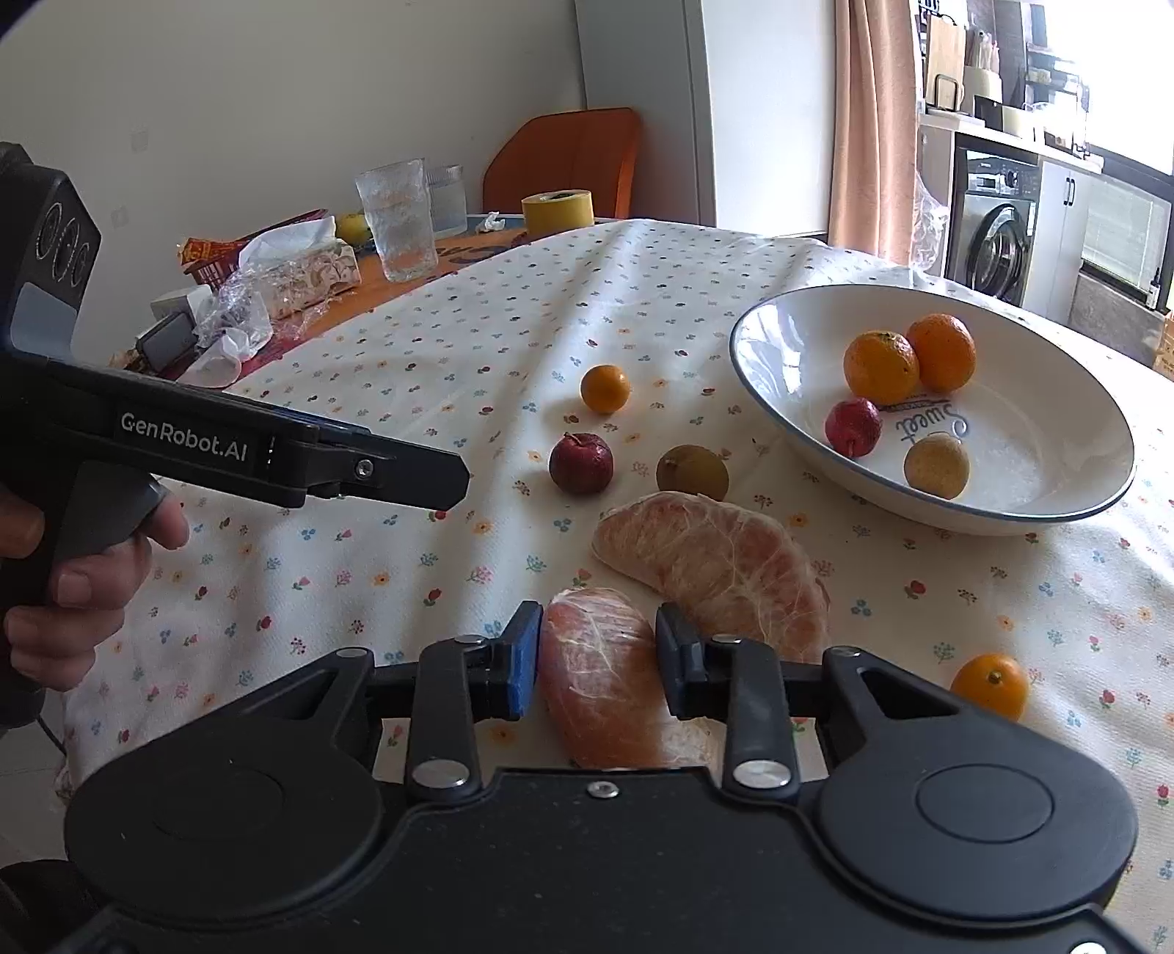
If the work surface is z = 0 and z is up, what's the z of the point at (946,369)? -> 2.6 cm
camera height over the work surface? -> 14.6 cm
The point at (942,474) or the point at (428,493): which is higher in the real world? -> the point at (428,493)
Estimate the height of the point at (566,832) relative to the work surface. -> 8.8 cm
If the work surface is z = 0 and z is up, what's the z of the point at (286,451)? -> 9.1 cm
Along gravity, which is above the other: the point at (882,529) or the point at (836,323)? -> the point at (836,323)
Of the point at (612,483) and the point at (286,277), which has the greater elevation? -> the point at (286,277)
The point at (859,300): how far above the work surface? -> 3.2 cm
